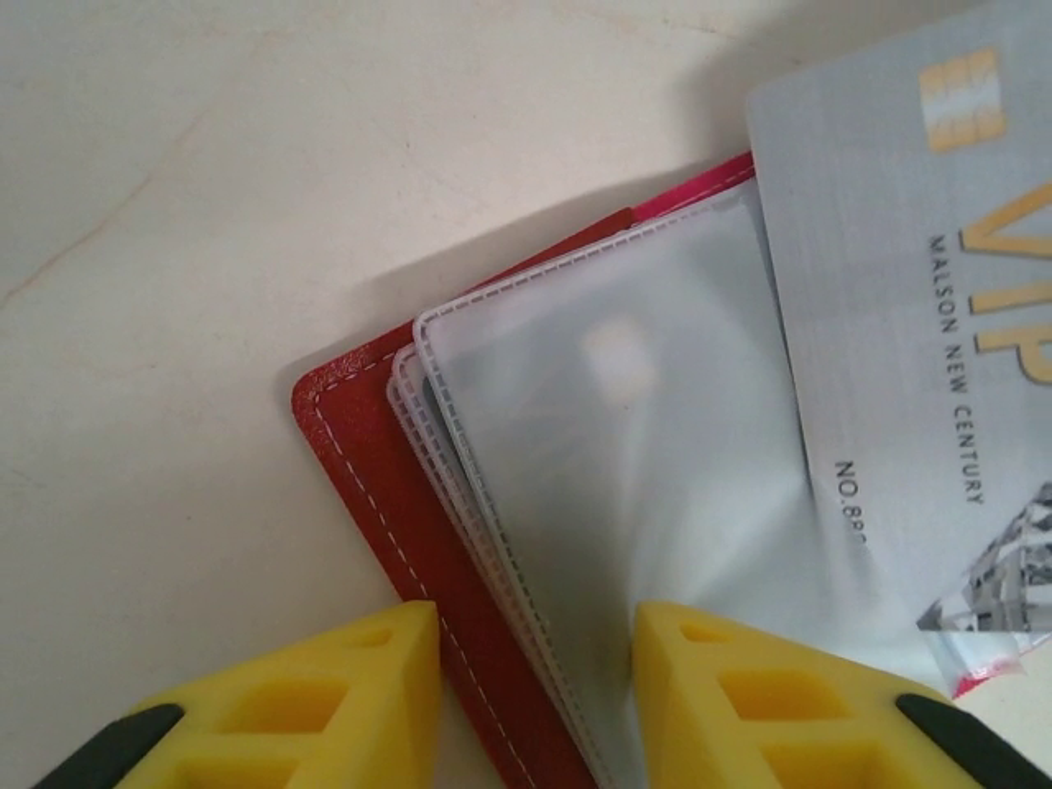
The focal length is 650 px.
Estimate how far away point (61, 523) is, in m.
0.084
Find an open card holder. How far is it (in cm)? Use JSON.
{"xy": [372, 475], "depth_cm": 9.1}
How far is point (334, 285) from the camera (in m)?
0.093
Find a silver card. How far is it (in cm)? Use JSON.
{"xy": [890, 329], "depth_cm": 8.9}
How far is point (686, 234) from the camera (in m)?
0.094
